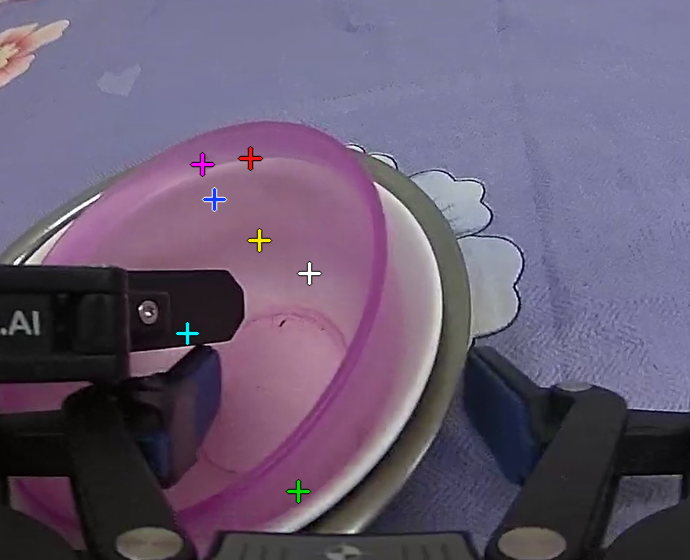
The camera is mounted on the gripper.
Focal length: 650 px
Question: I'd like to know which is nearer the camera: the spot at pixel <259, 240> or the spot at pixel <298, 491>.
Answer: The spot at pixel <298, 491>.

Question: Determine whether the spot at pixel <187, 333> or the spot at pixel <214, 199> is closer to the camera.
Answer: The spot at pixel <187, 333>.

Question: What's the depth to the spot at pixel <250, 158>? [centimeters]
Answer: About 15.3 centimetres.

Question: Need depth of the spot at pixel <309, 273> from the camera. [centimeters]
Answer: About 15.6 centimetres.

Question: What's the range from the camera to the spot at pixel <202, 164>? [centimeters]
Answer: About 15.7 centimetres.

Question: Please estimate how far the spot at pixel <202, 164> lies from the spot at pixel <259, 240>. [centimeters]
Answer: About 2.4 centimetres.

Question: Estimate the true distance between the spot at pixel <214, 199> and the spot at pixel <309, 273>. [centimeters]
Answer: About 3.0 centimetres.

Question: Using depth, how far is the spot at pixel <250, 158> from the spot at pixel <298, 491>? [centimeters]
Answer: About 8.3 centimetres.

